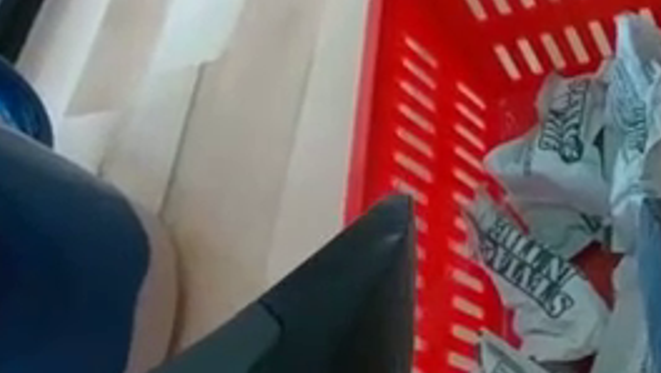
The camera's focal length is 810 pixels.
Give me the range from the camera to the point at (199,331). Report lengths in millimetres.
270mm

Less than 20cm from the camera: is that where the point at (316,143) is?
no

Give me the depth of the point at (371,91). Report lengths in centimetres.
19.5cm

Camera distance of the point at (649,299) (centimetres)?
9.7cm

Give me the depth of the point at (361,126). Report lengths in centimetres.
19.2cm

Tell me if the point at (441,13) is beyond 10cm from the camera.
yes

